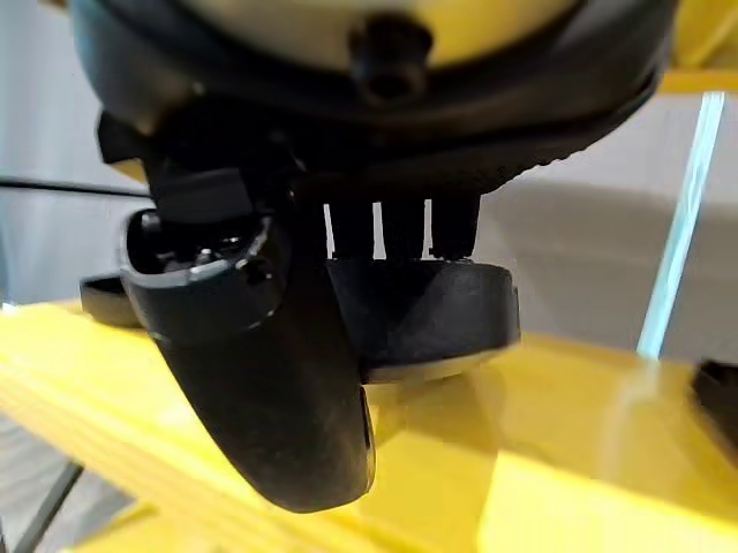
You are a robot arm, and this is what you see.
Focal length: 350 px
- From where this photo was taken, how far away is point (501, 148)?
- Depth: 2.3 inches.
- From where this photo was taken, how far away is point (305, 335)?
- Depth: 2.5 inches.
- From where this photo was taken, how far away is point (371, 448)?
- Depth: 3.4 inches.
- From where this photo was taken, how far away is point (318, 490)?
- Depth: 3.1 inches.
